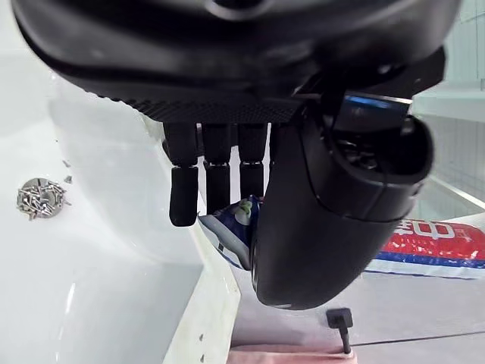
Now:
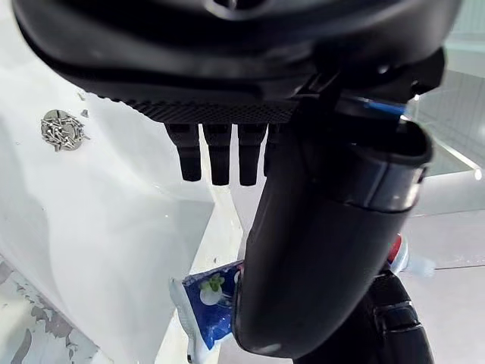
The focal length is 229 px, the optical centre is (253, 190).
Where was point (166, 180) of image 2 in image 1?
[149, 243]
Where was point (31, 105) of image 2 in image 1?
[10, 176]
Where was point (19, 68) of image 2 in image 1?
[2, 141]
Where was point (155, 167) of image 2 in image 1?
[138, 229]
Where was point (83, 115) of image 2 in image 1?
[66, 181]
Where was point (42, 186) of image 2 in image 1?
[9, 258]
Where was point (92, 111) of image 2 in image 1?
[76, 177]
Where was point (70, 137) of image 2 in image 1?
[48, 204]
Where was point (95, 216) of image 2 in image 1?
[64, 288]
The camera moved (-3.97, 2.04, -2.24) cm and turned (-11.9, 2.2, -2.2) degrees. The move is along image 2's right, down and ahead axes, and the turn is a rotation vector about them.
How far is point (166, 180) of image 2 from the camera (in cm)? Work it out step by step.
In image 1: (149, 243)
Lens distortion: small
Corrected for the turn = (149, 243) rotated by (11.9, -2.2, 2.2) degrees = (140, 191)
Parallax in x = 140 - 166 = -26 px
Pixels from centre = 140 - 253 = -113 px
Depth = (focal length * move right - pixels from centre * move ahead) / parallax = (229 * (-3.97) - (-113) * (-2.24)) / (-26) = (-909.13 - 253.12) / (-26) = -1162.25 / (-26) = 44.7 cm
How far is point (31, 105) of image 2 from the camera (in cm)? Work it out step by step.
In image 1: (10, 176)
Lens distortion: small
Corrected for the turn = (10, 176) rotated by (11.9, -2.2, 2.2) degrees = (-18, 115)
Parallax in x = -18 - 31 = -49 px
Pixels from centre = -18 - 253 = -271 px
Depth = (focal length * move right - pixels from centre * move ahead) / parallax = (229 * (-3.97) - (-271) * (-2.24)) / (-49) = (-909.13 - 607.04) / (-49) = -1516.17 / (-49) = 30.9 cm
